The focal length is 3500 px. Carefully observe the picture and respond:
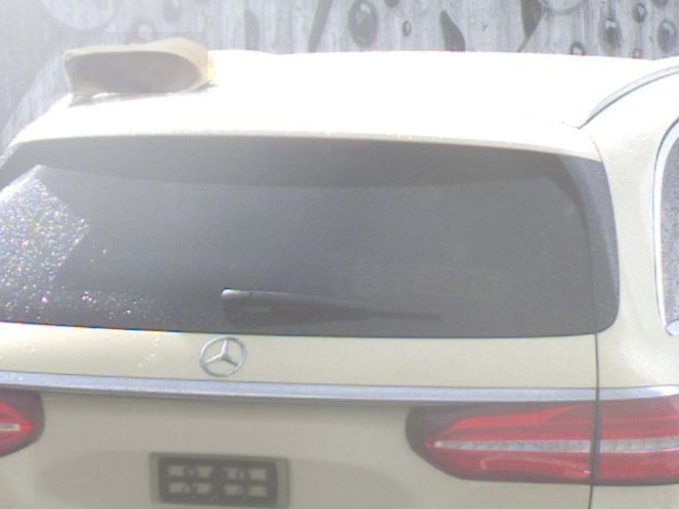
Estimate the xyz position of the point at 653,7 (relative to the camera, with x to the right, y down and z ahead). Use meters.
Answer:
(1.76, -1.37, 19.57)

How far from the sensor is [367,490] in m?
5.89

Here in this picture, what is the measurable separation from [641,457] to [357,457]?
48 centimetres

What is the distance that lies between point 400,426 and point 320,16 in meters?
11.8

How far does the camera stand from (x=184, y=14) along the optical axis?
16.8 meters

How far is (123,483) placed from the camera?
19.5 feet

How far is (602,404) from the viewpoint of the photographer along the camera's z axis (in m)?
5.83

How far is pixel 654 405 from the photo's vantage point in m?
5.83

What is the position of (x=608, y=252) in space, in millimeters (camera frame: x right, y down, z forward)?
(468, -2, 6080)

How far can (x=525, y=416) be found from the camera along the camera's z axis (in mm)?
5812

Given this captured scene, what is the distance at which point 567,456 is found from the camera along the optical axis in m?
5.79

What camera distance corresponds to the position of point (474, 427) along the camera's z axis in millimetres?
5812

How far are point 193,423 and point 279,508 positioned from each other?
21cm

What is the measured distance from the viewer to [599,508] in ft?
19.0

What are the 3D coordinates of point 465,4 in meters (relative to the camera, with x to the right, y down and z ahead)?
(0.67, -1.32, 18.53)
